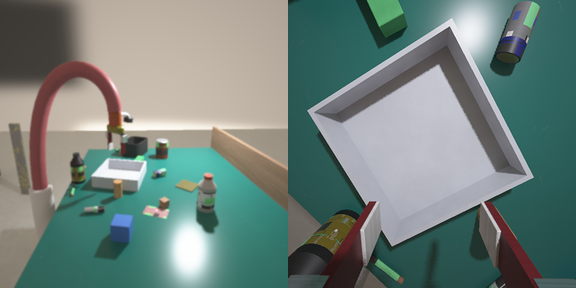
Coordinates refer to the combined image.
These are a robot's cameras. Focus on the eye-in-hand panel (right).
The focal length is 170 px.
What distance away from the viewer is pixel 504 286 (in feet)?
0.92

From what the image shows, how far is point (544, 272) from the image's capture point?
296 mm

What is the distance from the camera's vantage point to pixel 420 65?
0.25 m

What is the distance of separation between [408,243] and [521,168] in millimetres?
217

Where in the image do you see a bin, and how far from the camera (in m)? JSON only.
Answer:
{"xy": [422, 135], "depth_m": 0.266}

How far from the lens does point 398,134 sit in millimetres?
267

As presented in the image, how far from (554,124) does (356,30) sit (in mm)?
320

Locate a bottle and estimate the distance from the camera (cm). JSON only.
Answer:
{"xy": [318, 247], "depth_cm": 20.4}

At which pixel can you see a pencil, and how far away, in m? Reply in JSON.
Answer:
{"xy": [386, 269], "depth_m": 0.293}

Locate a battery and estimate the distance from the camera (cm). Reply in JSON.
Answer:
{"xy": [518, 32], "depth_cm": 21.7}

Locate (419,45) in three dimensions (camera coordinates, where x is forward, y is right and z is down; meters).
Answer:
(0.203, -0.015, -0.114)

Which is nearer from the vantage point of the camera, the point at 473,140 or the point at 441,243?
the point at 473,140

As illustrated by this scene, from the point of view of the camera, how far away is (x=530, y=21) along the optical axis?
8.51 inches

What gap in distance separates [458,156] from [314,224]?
56.53 inches

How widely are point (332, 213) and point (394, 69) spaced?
0.834ft

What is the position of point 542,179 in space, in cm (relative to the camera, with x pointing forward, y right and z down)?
(27.5, 16.9, 5.4)

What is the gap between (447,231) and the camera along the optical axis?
290mm

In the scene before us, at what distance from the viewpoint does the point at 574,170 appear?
0.27 m

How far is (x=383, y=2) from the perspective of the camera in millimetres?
217

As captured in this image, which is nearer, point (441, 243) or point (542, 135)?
point (542, 135)
